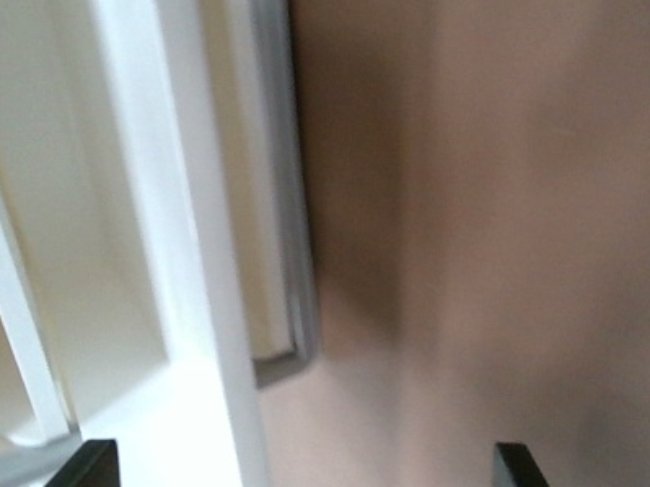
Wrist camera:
> Does the point at column 432, row 440 fall at a range of less than 100 mm from the camera? (yes/no)
no
> Does the point at column 479, row 438 fall at a range of less than 100 mm from the camera? (yes/no)
no
> Does the point at column 308, row 88 fall at a range of less than 100 mm from the camera? (yes/no)
no
> Does the point at column 300, row 318 fall at a range of less than 500 mm from the camera? (yes/no)
yes
> Does the point at column 235, row 124 fall at a range of less than 700 mm from the camera? (yes/no)
yes
